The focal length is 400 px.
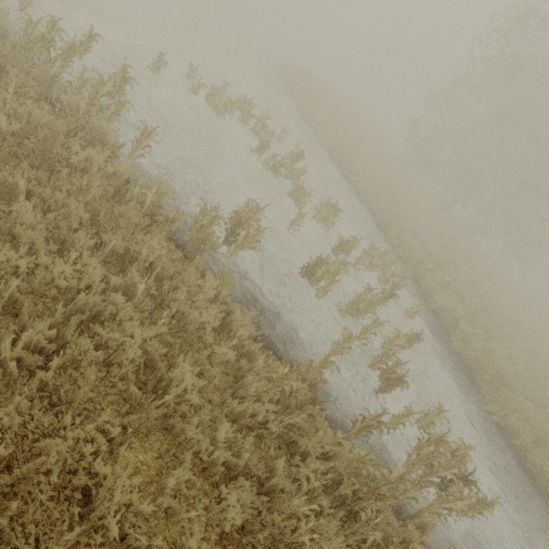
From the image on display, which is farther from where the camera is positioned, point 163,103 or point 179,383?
point 163,103

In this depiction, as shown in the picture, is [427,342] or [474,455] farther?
[427,342]

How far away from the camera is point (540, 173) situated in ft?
79.0

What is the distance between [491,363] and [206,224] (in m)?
10.0

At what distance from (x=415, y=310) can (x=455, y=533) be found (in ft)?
18.3

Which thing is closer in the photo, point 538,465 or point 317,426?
point 317,426

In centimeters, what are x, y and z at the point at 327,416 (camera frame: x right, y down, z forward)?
(79, 217, 626)

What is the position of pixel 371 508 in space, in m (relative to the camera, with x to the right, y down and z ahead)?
(1.13, 2.75, 4.86)

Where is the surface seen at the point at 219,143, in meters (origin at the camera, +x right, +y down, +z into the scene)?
(-1.55, -3.63, 11.01)

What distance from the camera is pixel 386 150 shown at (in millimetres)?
29292

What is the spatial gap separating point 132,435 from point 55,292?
5.37 ft

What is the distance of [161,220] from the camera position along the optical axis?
5495 millimetres

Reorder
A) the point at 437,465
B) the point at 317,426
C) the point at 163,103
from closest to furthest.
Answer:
the point at 317,426
the point at 437,465
the point at 163,103

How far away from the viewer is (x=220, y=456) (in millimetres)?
4155

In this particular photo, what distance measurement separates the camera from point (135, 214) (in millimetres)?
5372

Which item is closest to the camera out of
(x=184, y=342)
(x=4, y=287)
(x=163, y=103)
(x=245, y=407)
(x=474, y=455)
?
(x=4, y=287)

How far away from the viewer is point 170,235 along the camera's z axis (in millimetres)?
6377

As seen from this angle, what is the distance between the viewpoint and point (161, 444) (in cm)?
407

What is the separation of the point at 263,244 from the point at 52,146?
4621 mm

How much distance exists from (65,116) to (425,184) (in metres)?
31.8

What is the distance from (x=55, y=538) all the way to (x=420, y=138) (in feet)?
101
